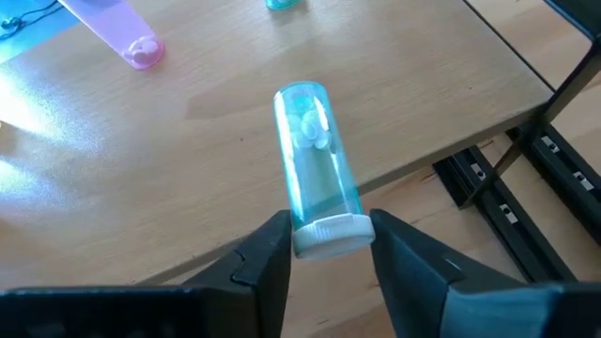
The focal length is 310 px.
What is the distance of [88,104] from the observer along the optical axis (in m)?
0.18

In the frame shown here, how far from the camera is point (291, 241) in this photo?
3.65 inches

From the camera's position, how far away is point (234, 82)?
15.4cm

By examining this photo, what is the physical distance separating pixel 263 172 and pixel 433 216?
0.569 feet

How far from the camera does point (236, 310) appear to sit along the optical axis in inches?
1.72

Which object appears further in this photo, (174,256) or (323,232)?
(174,256)

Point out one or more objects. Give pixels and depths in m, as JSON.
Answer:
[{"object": "teal medicine bottle", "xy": [315, 154], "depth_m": 0.109}]

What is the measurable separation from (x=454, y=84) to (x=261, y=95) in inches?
3.34

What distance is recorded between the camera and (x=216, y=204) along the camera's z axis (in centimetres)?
12.9

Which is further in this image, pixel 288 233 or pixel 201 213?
pixel 201 213

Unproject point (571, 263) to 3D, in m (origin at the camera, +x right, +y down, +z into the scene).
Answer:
(0.186, 0.066, 0.211)

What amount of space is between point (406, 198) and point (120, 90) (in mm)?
222

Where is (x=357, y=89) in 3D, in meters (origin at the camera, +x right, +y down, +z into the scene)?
(0.022, -0.035, 0.133)

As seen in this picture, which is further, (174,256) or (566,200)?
(566,200)

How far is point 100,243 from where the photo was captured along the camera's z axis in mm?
137

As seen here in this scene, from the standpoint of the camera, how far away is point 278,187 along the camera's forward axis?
0.410ft

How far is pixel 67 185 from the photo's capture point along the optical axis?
0.16 metres

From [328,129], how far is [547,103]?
3.21 inches
